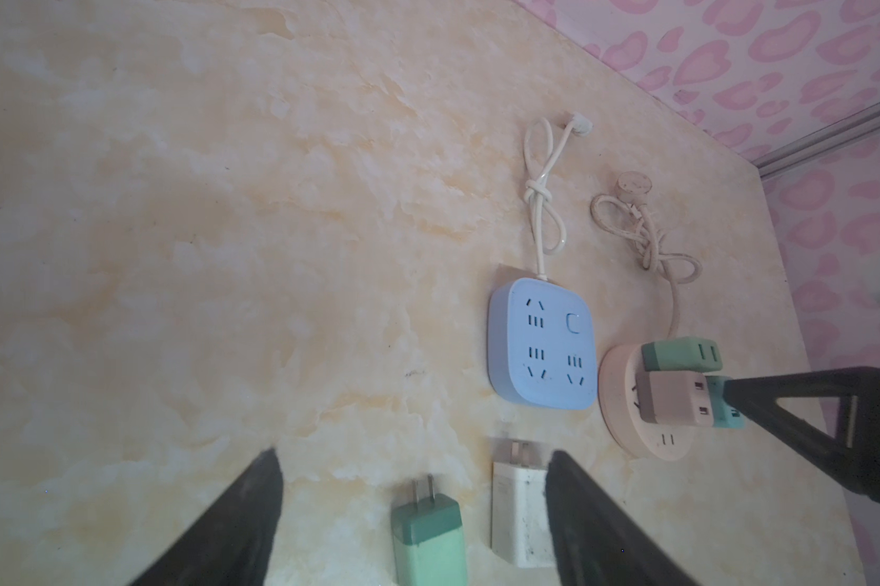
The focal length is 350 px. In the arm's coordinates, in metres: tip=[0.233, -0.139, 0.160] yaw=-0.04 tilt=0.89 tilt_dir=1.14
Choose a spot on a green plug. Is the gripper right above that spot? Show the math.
Green plug: at (430, 534)
Where the gripper would land: (301, 434)
Gap right in the picture ≈ 0.077 m
Gap up in the picture ≈ -0.055 m
Picture right, in the arm's axes = (cos(yaw), sin(yaw)) = (cos(-0.04), sin(-0.04)) = (0.999, -0.040)
Picture up, in the arm's axes = (-sin(yaw), cos(yaw)) = (0.040, 0.999)
Move = gap right × picture right + gap up × picture up = 0.077 × (0.999, -0.040) + (-0.055) × (0.040, 0.999) = (0.075, -0.058) m
Goal = tip + move = (0.233, -0.139) + (0.075, -0.058) = (0.308, -0.197) m
Length of the move = √(0.075² + (-0.058)²) = 0.095 m
Lined up (within 0.02 m)? 0.095 ≥ 0.02, so no
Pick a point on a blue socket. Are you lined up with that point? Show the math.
Blue socket: at (541, 343)
Where the gripper would land: (301, 434)
Gap right in the picture ≈ 0.181 m
Gap up in the picture ≈ 0.060 m
Picture right, in the arm's axes = (cos(yaw), sin(yaw)) = (cos(-0.04), sin(-0.04)) = (0.999, -0.040)
Picture up, in the arm's axes = (-sin(yaw), cos(yaw)) = (0.040, 0.999)
Move = gap right × picture right + gap up × picture up = 0.181 × (0.999, -0.040) + 0.060 × (0.040, 0.999) = (0.183, 0.053) m
Goal = tip + move = (0.233, -0.139) + (0.183, 0.053) = (0.416, -0.086) m
Length of the move = √(0.183² + 0.053²) = 0.191 m
Lined up (within 0.02 m)? 0.191 ≥ 0.02, so no
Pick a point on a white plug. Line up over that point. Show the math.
White plug: at (517, 513)
Where the gripper would land: (301, 434)
Gap right in the picture ≈ 0.144 m
Gap up in the picture ≈ -0.050 m
Picture right, in the arm's axes = (cos(yaw), sin(yaw)) = (cos(-0.04), sin(-0.04)) = (0.999, -0.040)
Picture up, in the arm's axes = (-sin(yaw), cos(yaw)) = (0.040, 0.999)
Move = gap right × picture right + gap up × picture up = 0.144 × (0.999, -0.040) + (-0.050) × (0.040, 0.999) = (0.142, -0.056) m
Goal = tip + move = (0.233, -0.139) + (0.142, -0.056) = (0.375, -0.195) m
Length of the move = √(0.142² + (-0.056)²) = 0.153 m
Already lined up (within 0.02 m)? 0.153 ≥ 0.02, so no
